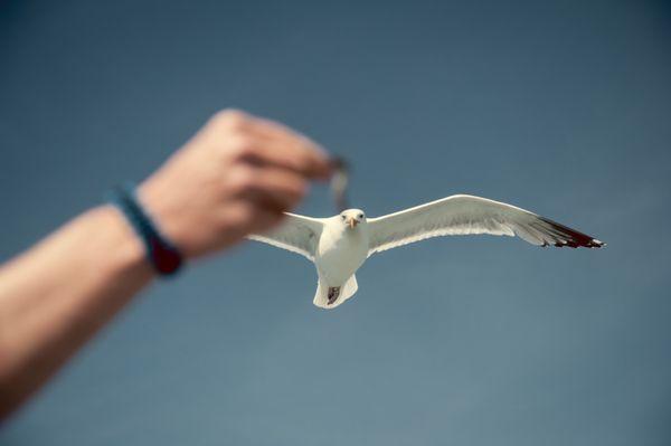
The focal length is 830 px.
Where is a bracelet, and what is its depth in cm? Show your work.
Pixel: (148, 233)
Edge pixels: (116, 187), (175, 273)
Apparent span = sqrt((175 - 116)^2 + (273 - 187)^2) = 104 px
Physical span ≈ 6.9 cm
Distance from the camera = focal length * physical span / apparent span = 830 * 6.9 / 104 = 55.1 cm
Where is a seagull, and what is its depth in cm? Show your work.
Pixel: (406, 228)
Edge pixels: (252, 238), (601, 242)
Apparent span = sqrt((601 - 252)^2 + (242 - 238)^2) = 349 px
Physical span ≈ 82.5 cm
Distance from the camera = focal length * physical span / apparent span = 830 * 82.5 / 349 = 196.2 cm
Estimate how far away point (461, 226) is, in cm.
200.5
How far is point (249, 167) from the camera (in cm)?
56.5
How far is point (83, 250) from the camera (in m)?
0.55
